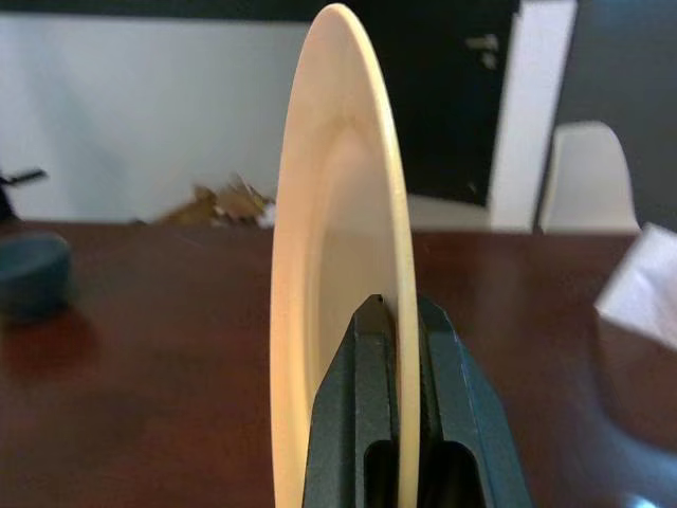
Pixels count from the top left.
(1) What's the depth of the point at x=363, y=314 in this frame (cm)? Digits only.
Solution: 8.9
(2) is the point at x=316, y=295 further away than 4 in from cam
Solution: yep
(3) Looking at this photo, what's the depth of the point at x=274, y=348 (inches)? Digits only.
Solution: 8.3
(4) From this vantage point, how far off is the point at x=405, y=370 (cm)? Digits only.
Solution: 7.0
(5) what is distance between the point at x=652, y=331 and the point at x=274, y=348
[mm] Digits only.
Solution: 355
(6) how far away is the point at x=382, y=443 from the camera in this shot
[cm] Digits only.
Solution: 6.3
